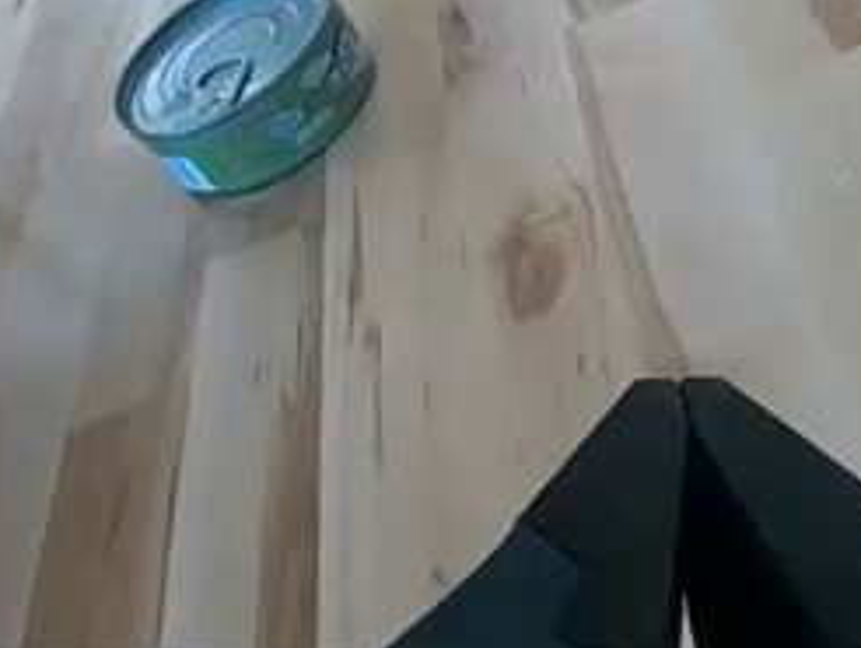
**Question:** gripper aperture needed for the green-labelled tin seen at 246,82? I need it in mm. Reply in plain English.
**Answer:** The estimated width of the green-labelled tin seen at 246,82 is 77 mm.

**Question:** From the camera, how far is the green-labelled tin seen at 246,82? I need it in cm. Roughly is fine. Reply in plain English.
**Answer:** The green-labelled tin seen at 246,82 is at a depth of 37 cm.

